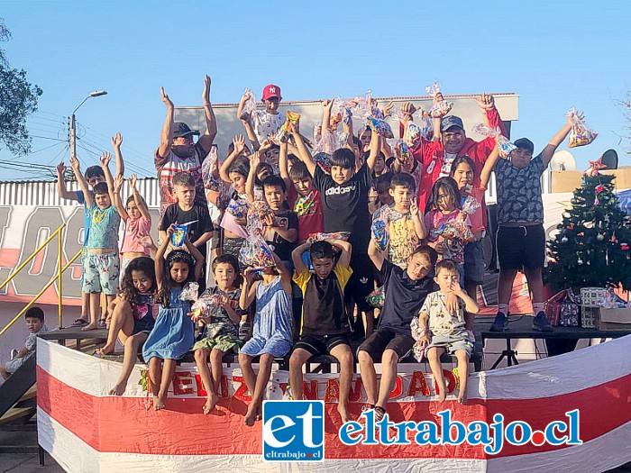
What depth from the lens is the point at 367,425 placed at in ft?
17.7

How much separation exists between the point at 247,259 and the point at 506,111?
9.58 m

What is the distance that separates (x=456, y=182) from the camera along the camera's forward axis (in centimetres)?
602

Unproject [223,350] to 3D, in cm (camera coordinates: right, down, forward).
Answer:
(-78, 96, 554)

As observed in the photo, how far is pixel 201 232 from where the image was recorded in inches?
255

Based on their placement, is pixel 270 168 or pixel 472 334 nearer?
pixel 472 334

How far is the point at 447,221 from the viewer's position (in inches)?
227

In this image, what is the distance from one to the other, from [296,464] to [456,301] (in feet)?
6.24

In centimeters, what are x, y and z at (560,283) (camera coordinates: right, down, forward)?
(258, 49, 693)

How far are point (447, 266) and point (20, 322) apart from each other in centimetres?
1007

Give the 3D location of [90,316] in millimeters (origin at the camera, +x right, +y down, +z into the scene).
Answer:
(-2572, 917, 7535)

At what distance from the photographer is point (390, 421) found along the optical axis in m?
5.37

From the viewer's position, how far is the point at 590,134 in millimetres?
6469

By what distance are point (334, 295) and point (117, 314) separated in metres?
1.96

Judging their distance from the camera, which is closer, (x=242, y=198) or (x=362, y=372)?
(x=362, y=372)

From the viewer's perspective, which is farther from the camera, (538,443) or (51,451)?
(51,451)

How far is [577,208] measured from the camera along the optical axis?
707cm

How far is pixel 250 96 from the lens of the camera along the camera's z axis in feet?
23.4

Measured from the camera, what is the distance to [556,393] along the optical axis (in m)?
5.59

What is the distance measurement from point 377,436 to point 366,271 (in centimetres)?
146

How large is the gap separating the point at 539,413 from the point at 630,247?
2.38 meters
